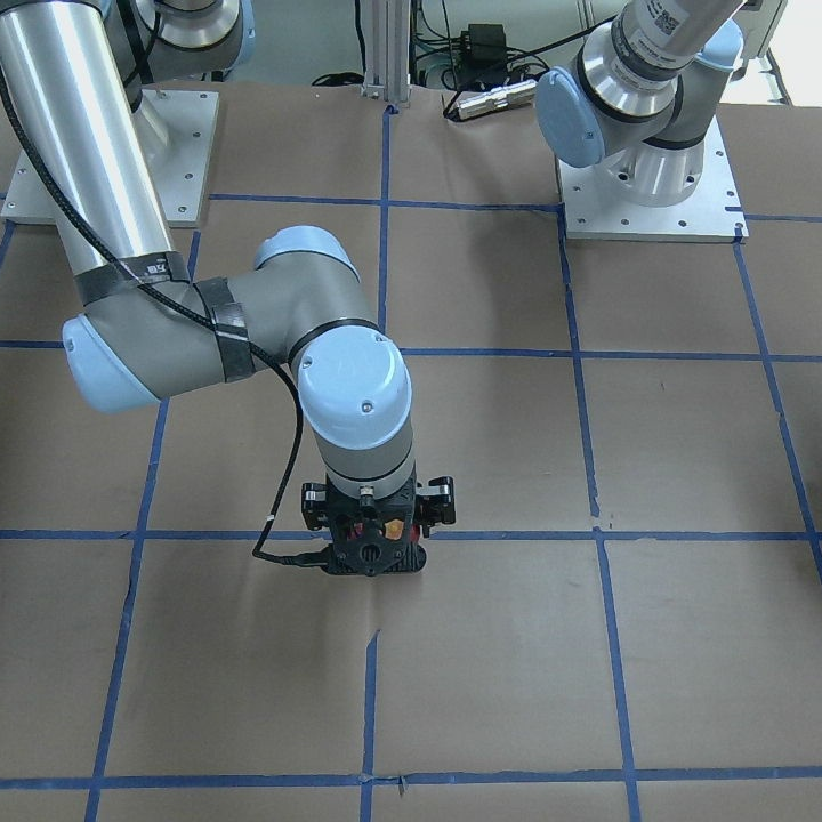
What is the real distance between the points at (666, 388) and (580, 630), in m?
0.322
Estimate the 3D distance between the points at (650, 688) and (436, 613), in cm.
22.4
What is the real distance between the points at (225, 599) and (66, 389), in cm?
32.6
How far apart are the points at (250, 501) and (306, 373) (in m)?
0.371
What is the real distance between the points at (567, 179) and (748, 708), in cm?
71.3
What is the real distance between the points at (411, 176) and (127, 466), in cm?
55.2
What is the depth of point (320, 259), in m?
0.606
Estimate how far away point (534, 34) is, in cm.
232.5
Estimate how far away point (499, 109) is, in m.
1.178
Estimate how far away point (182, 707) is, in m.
0.759
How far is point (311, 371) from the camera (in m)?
0.536
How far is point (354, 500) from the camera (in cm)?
64.6
